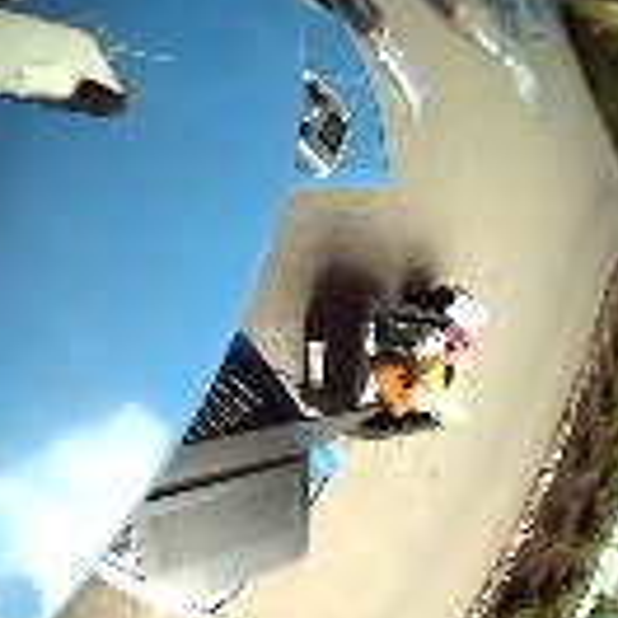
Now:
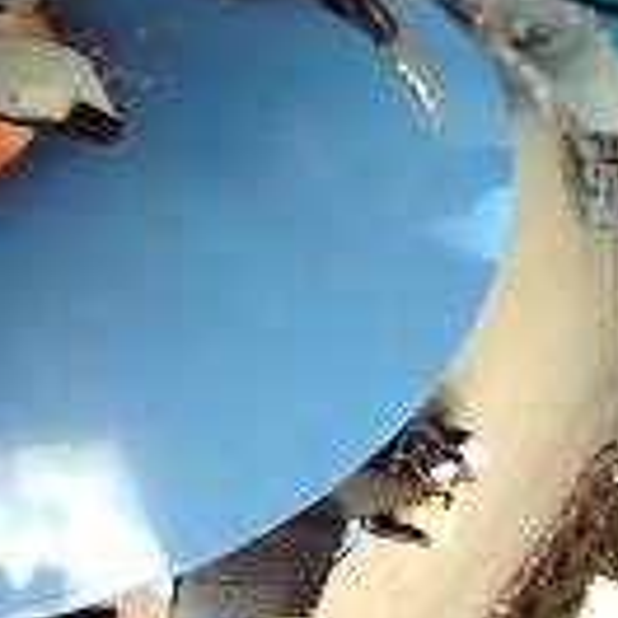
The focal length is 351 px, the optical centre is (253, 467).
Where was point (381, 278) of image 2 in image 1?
[20, 264]
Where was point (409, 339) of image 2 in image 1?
[128, 302]
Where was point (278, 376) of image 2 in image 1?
out of view
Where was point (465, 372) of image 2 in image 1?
[435, 220]
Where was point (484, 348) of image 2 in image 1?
[449, 187]
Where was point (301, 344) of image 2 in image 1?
out of view
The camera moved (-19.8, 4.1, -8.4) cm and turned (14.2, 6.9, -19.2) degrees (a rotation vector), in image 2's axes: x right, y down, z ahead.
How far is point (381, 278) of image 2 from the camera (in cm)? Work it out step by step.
In image 1: (20, 264)
Lens distortion: too large to triangulate
Depth by eye ≈ 23.7 cm
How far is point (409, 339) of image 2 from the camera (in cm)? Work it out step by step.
In image 1: (128, 302)
Lens distortion: too large to triangulate
Depth by eye ≈ 27.3 cm
